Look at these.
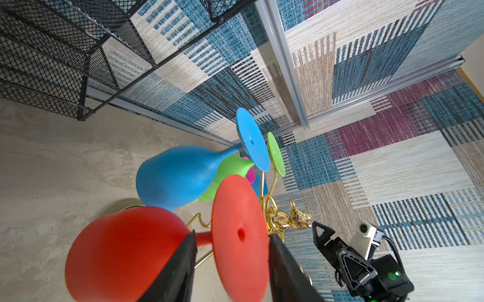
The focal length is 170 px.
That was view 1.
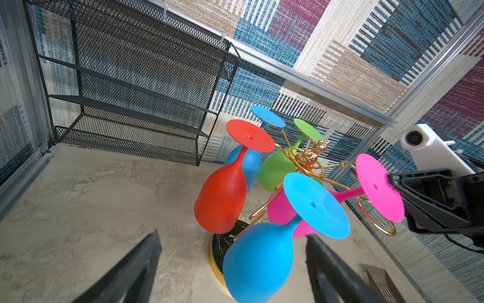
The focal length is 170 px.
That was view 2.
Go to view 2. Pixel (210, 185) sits 277 mm from the camera.
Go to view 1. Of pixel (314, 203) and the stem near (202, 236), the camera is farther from pixel (314, 203).
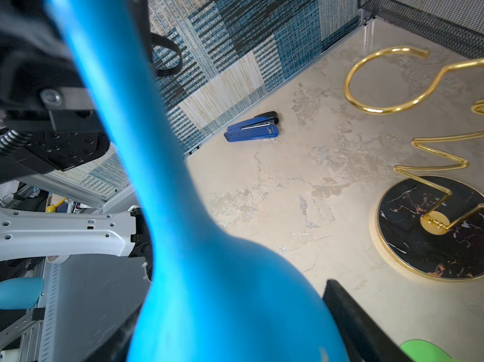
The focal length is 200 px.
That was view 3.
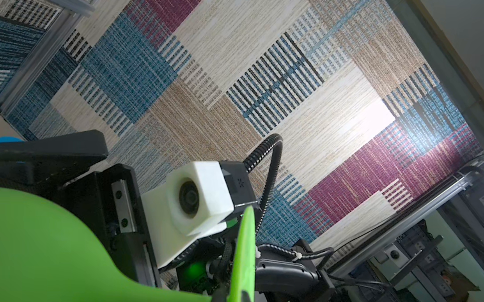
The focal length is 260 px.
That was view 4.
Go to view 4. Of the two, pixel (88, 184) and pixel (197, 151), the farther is pixel (197, 151).
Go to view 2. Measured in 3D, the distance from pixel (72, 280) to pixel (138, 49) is 463 mm.
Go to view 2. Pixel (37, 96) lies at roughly 415 mm from the camera.
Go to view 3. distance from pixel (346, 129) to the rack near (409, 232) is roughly 233 mm
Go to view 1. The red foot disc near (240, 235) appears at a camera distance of 120 mm.
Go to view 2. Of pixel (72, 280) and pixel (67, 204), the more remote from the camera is pixel (67, 204).
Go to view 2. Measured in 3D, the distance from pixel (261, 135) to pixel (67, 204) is 434 mm.
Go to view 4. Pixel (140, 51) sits 715 mm from the camera.
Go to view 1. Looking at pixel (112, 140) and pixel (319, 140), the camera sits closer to pixel (112, 140).
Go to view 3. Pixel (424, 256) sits 295 mm from the camera.
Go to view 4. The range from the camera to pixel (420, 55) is 686 mm.
